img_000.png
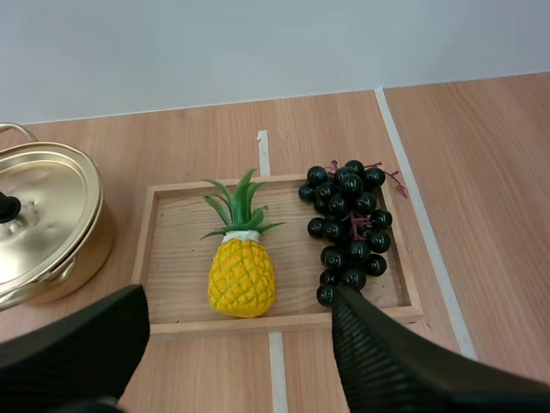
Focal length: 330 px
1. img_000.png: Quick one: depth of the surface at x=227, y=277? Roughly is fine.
26cm
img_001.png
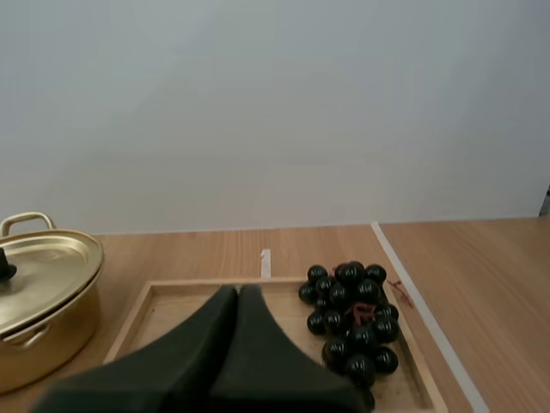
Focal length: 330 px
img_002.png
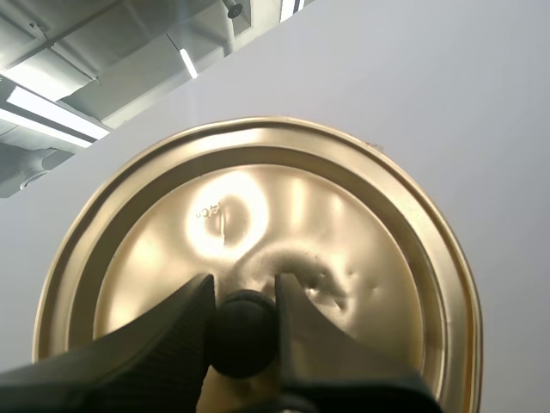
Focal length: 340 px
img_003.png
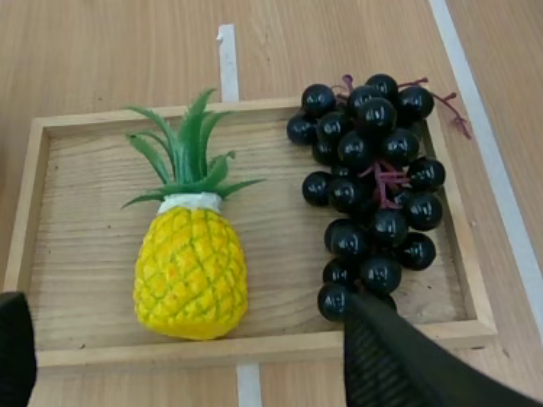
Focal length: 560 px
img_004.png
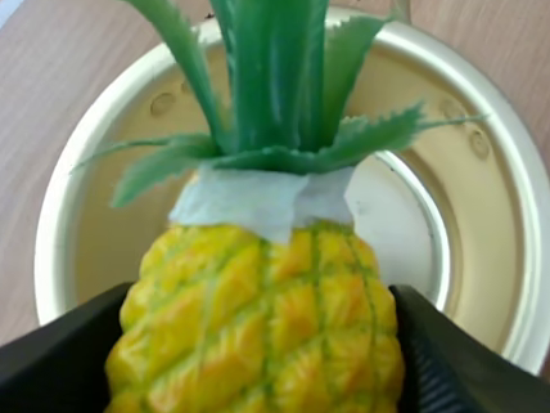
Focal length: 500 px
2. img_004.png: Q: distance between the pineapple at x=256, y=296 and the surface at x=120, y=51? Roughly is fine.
22cm
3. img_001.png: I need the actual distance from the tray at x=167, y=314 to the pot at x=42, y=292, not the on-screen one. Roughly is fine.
11cm
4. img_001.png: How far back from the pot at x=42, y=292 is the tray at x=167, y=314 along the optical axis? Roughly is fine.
6cm
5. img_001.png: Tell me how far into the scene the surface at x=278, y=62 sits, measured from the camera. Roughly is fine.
40cm
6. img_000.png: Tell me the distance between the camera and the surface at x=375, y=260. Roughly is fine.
29cm
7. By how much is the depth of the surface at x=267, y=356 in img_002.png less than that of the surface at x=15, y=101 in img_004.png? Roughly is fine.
15cm
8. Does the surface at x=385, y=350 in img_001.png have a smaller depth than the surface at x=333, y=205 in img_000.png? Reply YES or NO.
YES
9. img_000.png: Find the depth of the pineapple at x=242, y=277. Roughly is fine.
26cm
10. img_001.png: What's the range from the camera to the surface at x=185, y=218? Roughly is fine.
50cm
